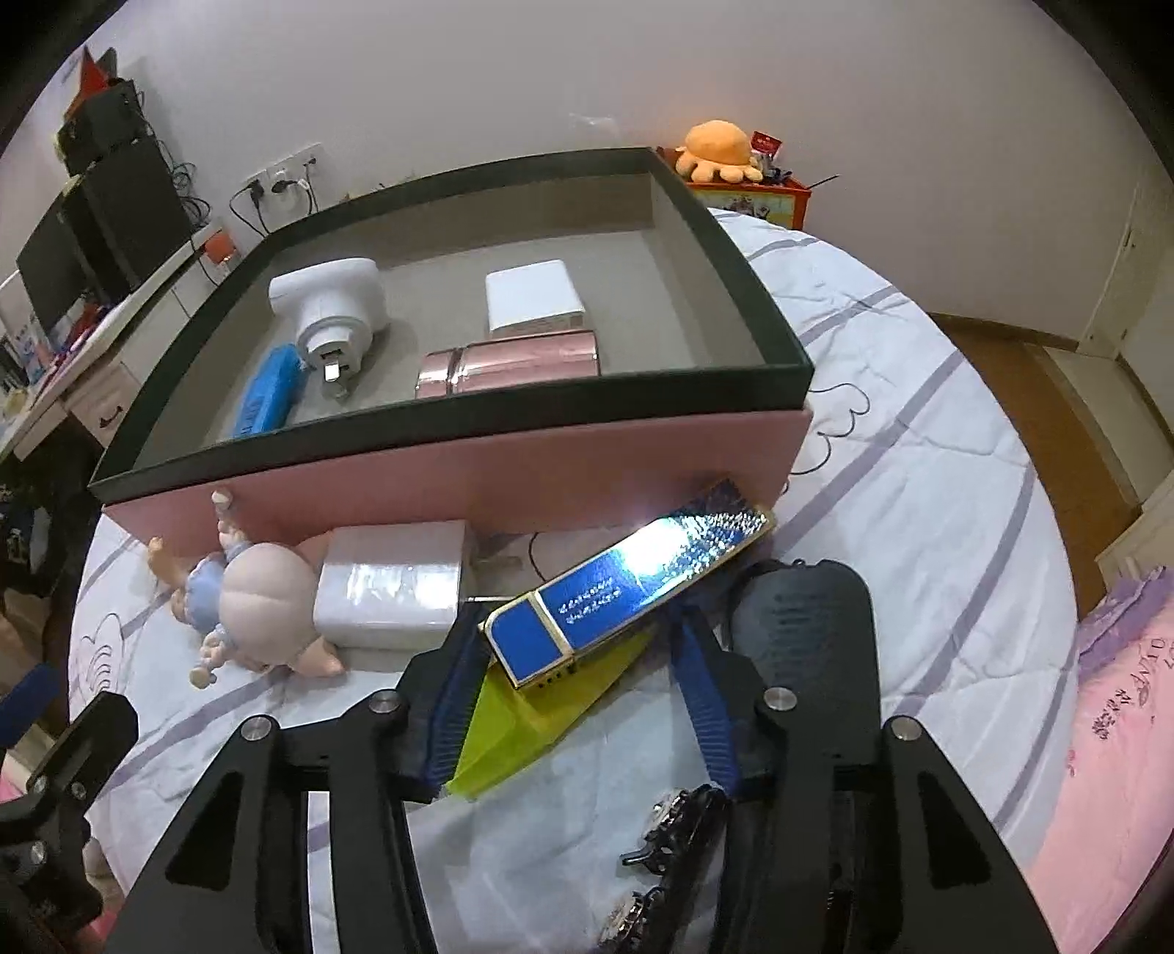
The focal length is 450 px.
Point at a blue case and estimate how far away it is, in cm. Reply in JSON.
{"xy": [560, 621], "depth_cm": 10.4}
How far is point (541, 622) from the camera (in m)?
0.104
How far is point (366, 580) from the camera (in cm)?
12.2
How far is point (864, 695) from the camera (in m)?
0.095
